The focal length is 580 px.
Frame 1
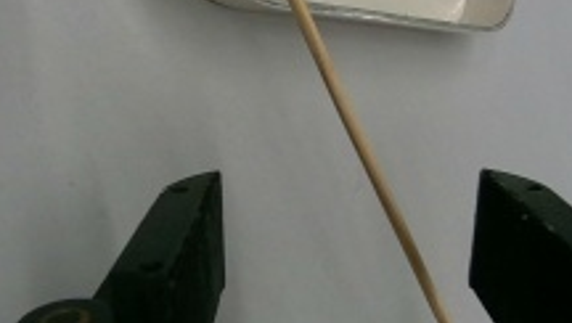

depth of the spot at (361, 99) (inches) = 7.2
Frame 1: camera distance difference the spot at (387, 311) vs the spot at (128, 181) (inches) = 1.6
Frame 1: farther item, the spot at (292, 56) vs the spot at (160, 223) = spot at (292, 56)
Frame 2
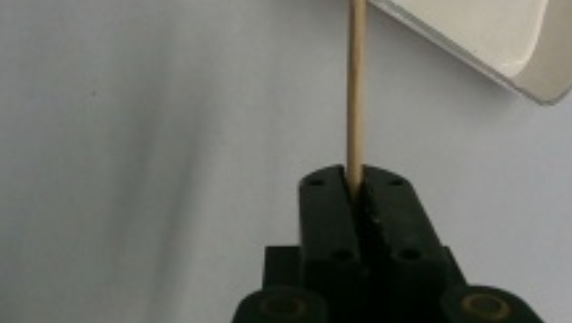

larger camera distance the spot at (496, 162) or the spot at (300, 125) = spot at (496, 162)
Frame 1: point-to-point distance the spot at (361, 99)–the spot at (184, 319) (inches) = 4.8
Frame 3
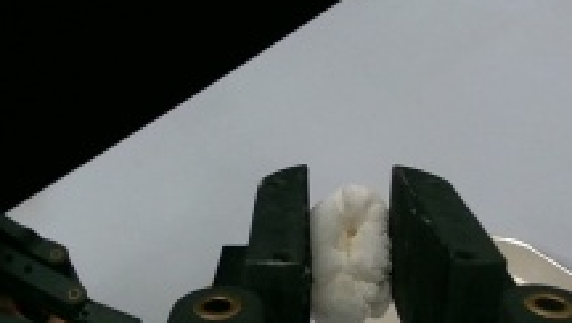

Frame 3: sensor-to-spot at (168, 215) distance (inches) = 15.9
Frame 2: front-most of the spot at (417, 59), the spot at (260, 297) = spot at (260, 297)
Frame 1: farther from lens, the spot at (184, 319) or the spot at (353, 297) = spot at (353, 297)
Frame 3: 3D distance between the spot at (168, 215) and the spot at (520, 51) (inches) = 10.5
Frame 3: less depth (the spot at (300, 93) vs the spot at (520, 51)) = spot at (520, 51)
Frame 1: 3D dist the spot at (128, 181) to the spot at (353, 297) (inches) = 2.9
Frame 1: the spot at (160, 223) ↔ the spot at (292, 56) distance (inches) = 3.8
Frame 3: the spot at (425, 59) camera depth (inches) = 16.9
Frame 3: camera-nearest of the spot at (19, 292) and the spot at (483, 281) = spot at (483, 281)
